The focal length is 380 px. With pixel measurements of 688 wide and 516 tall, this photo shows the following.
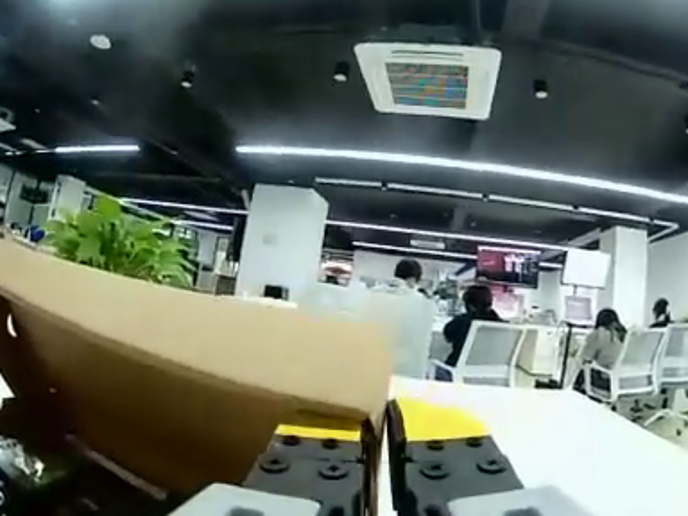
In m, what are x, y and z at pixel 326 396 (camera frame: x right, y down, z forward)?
(-0.005, 0.037, 0.096)

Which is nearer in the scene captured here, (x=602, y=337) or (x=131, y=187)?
(x=602, y=337)

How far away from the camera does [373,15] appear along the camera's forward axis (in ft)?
6.781

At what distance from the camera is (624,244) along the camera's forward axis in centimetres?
464.9

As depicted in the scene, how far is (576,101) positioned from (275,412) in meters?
3.331

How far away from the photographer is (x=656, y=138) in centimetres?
258.6

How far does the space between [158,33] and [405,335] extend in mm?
2845

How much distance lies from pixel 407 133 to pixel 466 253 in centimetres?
222.2

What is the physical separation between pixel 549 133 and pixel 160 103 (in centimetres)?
391.3

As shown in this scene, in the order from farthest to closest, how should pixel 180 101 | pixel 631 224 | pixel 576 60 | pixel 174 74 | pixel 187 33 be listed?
pixel 631 224, pixel 180 101, pixel 174 74, pixel 187 33, pixel 576 60

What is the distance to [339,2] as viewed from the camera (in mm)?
1988

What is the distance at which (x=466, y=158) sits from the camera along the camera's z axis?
381.5cm

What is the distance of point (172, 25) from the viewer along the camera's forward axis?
7.351ft

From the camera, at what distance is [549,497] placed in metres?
0.054

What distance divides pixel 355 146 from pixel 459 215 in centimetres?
197.1

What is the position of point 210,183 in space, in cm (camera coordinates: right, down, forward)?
(-186.8, -100.6, 494.3)

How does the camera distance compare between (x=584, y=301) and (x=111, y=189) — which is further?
(x=111, y=189)

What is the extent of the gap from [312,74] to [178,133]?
6.975 ft

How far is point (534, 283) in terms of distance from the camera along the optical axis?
3.195 metres

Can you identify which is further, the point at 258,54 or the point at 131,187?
the point at 131,187

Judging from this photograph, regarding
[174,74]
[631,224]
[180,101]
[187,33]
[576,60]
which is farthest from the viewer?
[631,224]

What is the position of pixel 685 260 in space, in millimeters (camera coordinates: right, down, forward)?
(5146, 174, 3960)

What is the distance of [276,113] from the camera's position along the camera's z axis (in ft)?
11.323
